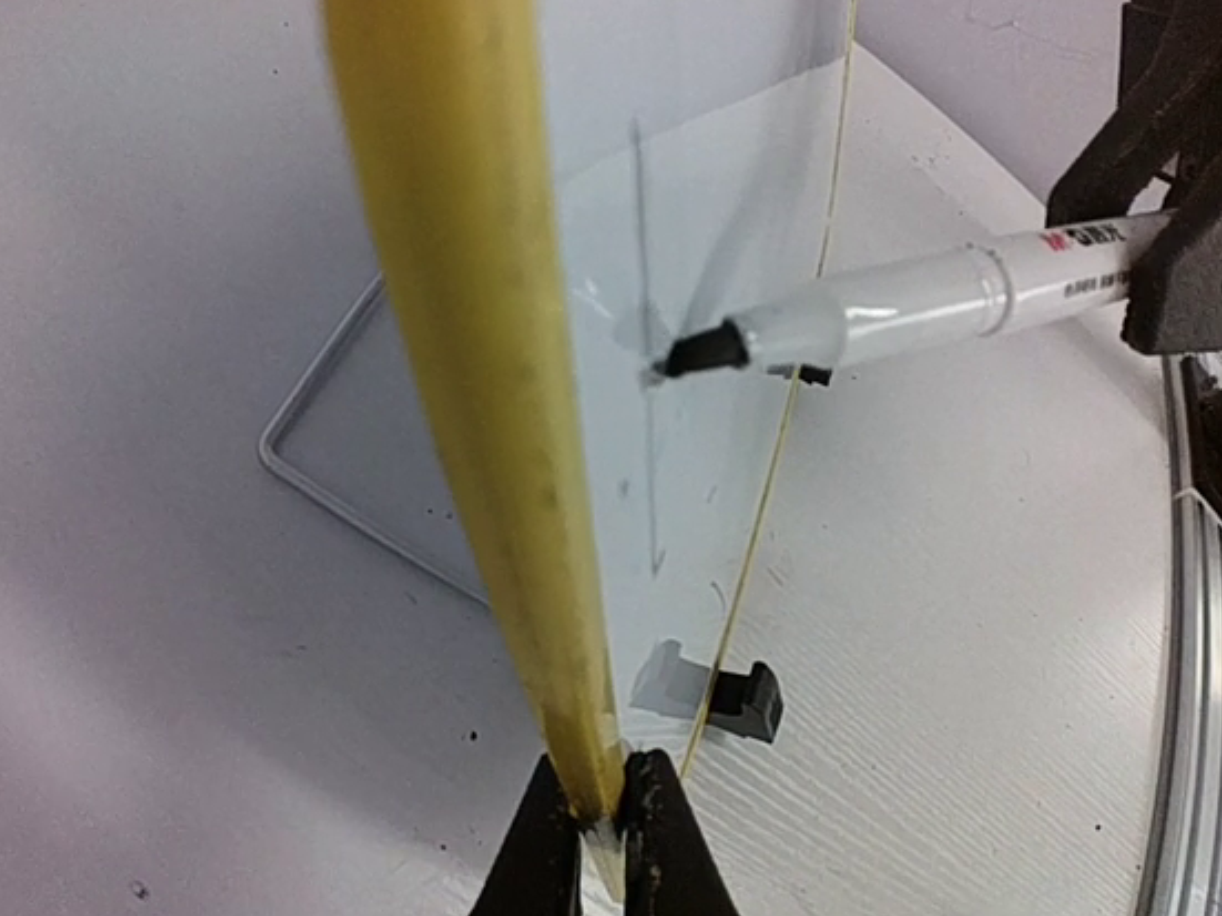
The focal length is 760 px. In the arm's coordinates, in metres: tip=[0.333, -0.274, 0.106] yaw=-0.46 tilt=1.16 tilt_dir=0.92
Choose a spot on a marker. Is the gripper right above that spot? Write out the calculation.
Marker: at (1032, 278)
Going straight down, the gripper lands at: (453, 831)
Offset right in the image ~ 0.018 m
Offset up in the image ~ 0.036 m
Image right, in the arm's axes = (cos(yaw), sin(yaw)) = (cos(-0.46), sin(-0.46)) = (0.896, -0.444)
Image up, in the arm's axes = (-sin(yaw), cos(yaw)) = (0.444, 0.896)
Move = offset right * image right + offset up * image up = 0.018 * (0.896, -0.444) + 0.036 * (0.444, 0.896) = (0.032, 0.024) m
Target = tip + move = (0.333, -0.274) + (0.032, 0.024) = (0.365, -0.250) m
Length of the move = sqrt(0.032**2 + 0.024**2) = 0.040 m
Lined up (within 0.02 m)? 0.040 >= 0.02, so no
